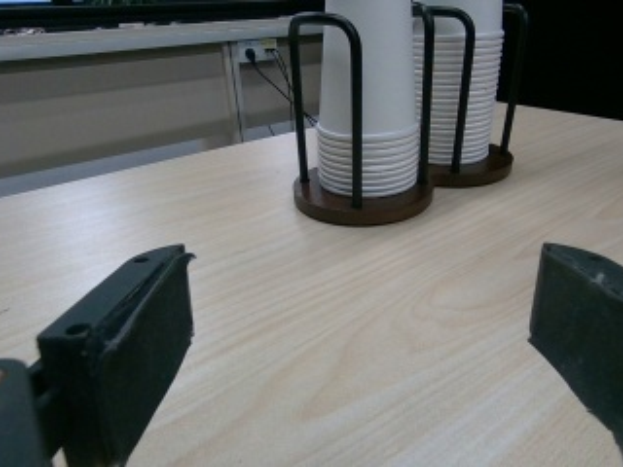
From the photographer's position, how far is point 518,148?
1.352ft

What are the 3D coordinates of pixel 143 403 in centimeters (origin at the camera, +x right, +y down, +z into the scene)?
(-2.9, 3.0, 7.4)

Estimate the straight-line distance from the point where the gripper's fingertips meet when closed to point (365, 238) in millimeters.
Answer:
161

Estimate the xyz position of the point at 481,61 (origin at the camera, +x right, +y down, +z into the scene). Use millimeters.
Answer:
(127, -128, 308)

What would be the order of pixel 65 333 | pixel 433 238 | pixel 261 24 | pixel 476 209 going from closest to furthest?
1. pixel 65 333
2. pixel 433 238
3. pixel 476 209
4. pixel 261 24

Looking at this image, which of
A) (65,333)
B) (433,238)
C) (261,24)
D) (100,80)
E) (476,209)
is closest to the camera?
(65,333)

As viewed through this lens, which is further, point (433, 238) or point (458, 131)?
point (458, 131)

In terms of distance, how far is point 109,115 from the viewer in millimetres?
1486

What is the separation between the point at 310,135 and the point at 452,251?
29.0cm

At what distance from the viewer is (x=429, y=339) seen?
0.19 metres

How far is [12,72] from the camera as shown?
1304 millimetres

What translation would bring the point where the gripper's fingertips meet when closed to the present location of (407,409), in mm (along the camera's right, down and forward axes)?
(22, 59, 44)

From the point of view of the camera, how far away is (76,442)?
6.5 centimetres

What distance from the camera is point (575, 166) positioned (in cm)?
36.5

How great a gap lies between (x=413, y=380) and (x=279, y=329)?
2.61 inches

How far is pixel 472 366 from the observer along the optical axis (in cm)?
17.2

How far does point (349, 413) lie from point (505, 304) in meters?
0.10

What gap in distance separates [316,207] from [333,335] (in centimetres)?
11.9

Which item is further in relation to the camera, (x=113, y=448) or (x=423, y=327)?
(x=423, y=327)

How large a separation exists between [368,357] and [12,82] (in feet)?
5.09

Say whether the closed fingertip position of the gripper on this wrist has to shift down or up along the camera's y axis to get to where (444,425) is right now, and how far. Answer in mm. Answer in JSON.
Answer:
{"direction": "down", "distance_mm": 61}

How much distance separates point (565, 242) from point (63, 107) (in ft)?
5.11

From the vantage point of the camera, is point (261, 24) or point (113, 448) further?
point (261, 24)

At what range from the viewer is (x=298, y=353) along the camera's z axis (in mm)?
186

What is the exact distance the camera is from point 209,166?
419 millimetres

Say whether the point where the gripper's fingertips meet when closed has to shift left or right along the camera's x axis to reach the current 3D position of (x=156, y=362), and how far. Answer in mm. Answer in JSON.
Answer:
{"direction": "left", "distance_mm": 43}

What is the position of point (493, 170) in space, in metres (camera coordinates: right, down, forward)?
(0.147, -0.051, 0.334)
